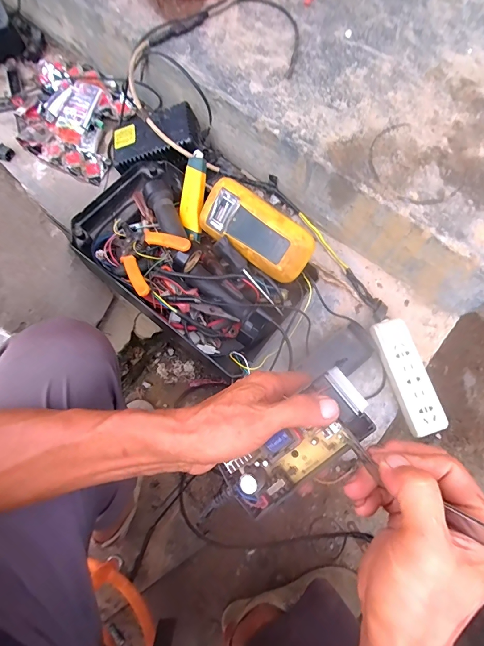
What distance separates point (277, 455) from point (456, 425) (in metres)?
0.68

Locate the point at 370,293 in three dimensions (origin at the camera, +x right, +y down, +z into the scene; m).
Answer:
(0.225, -0.051, 0.606)

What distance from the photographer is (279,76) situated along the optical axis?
57.8 cm

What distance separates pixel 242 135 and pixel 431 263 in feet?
1.25

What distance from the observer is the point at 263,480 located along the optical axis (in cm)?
29.9

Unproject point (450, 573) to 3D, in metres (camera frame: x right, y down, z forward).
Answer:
(0.112, 0.135, 0.187)

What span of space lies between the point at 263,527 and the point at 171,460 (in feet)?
1.75

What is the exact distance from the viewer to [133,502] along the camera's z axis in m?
0.65

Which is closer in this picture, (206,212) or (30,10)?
(206,212)

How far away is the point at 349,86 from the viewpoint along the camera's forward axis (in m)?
0.58

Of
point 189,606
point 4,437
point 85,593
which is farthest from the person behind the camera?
point 189,606

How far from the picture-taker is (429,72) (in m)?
0.59

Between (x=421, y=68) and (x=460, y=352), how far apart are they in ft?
1.98

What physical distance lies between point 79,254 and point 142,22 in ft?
1.41

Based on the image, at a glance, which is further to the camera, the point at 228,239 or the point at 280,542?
the point at 280,542

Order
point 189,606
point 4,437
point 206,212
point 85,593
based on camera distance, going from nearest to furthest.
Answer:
point 4,437
point 85,593
point 206,212
point 189,606

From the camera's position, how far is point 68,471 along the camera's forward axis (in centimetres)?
28.6

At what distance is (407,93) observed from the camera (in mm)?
576

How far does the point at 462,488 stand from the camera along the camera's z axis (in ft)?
0.72

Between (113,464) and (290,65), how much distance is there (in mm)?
653

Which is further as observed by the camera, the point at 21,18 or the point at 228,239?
the point at 21,18

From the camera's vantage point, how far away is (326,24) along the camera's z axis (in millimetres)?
619

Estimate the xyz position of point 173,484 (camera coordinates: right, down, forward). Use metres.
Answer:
(-0.143, 0.336, 0.723)
